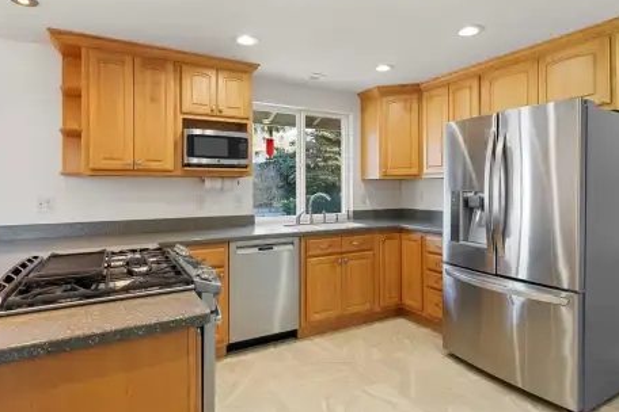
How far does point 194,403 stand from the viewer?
3.79 feet

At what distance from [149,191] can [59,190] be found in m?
0.63

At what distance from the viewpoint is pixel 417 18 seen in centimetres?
238

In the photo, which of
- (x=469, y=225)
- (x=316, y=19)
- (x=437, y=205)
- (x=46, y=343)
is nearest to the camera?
(x=46, y=343)

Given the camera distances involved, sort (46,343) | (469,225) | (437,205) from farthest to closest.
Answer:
1. (437,205)
2. (469,225)
3. (46,343)

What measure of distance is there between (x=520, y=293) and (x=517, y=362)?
0.44 meters

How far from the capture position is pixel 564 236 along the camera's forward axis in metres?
2.19

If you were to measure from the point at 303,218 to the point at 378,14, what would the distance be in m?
2.22

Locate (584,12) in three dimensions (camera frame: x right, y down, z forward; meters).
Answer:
(1.64, -1.16, 2.25)

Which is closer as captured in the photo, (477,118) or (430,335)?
(477,118)

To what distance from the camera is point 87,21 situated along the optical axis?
2.37 meters

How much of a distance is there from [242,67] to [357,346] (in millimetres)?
2486

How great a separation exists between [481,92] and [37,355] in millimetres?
3445

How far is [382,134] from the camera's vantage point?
4065 millimetres

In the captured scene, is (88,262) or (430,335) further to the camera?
(430,335)

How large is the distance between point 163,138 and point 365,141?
2.20 m

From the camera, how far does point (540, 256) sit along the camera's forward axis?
7.57 ft

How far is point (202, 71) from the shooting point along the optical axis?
306 centimetres

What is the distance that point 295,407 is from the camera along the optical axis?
2.36m

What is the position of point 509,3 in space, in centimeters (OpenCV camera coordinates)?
(115, -117, 217)

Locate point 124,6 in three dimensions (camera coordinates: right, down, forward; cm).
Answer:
(-107, -116, 219)

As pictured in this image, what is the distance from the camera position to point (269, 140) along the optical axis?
3865 millimetres

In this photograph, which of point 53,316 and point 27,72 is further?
point 27,72
